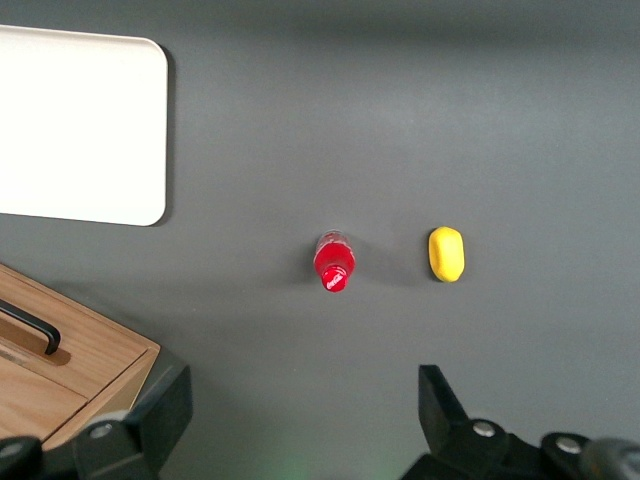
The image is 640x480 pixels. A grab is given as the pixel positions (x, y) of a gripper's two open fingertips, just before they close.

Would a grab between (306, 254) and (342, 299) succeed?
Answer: Yes

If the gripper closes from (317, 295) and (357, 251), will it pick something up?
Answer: Yes

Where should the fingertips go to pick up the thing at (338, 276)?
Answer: [[310, 264], [358, 271]]

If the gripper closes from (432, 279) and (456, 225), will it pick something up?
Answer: Yes

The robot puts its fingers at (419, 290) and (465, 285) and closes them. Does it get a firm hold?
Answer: No

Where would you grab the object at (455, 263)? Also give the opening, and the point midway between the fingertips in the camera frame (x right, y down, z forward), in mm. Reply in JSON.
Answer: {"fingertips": [[421, 254], [464, 252]], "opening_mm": 65, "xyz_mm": [179, 19, 579]}

